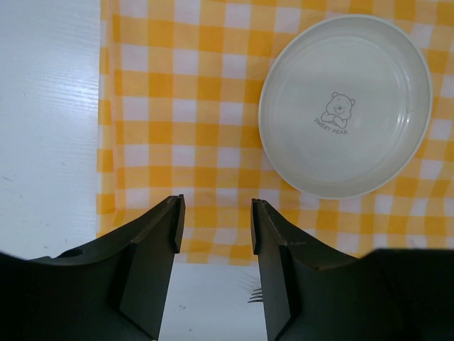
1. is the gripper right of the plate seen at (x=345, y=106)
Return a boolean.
false
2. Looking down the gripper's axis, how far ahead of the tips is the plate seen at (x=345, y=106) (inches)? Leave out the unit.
7
